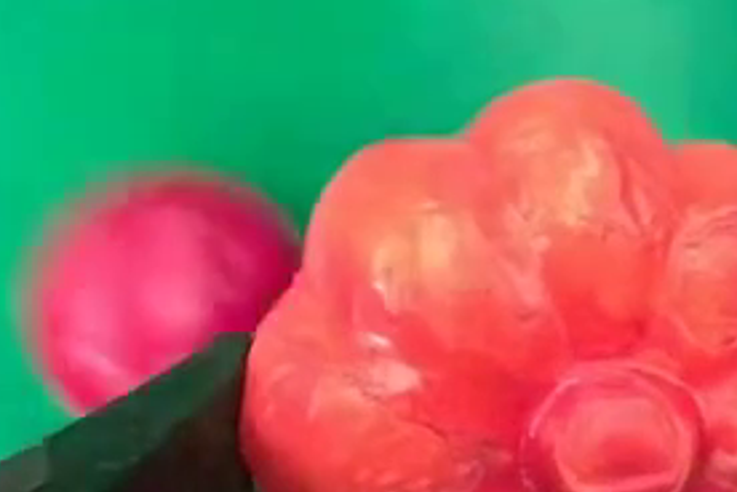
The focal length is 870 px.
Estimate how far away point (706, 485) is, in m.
0.09
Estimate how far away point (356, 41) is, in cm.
24.4
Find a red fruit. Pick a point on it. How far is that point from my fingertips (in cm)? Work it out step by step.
Where the fingertips would meet: pixel (557, 374), depth ≈ 11.0 cm
Red fruit: pixel (169, 255), depth ≈ 19.2 cm
Ahead = object depth - fingertip depth = 19.2 - 11.0 = 8.2 cm
Right of the fingertips ≈ -7.9 cm
Down from the fingertips ≈ -1.2 cm
Distance = √(ahead² + right² + down²) = √(8.2² + (-7.9)² + (-1.2)²) = 11.4 cm
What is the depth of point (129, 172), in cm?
25.1
